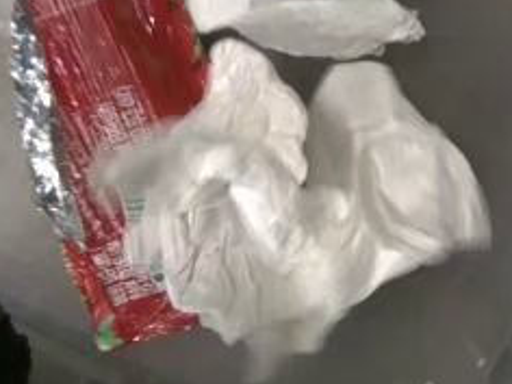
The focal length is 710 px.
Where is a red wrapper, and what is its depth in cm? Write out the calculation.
Position in the image: (113, 27)
Endpoints: (51, 75), (195, 43)
Apparent size = sqrt((195 - 51)**2 + (75 - 43)**2) = 148 px
Actual size ~ 3.4 cm
Distance = focal length * actual size / apparent size = 710 * 3.4 / 148 = 16.3 cm
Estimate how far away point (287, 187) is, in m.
0.162
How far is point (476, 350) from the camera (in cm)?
19.8
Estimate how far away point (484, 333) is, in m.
0.198
